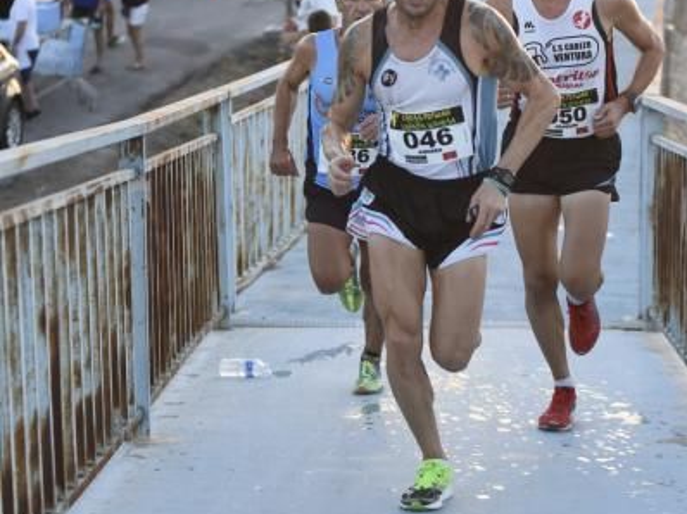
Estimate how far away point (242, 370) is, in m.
7.746
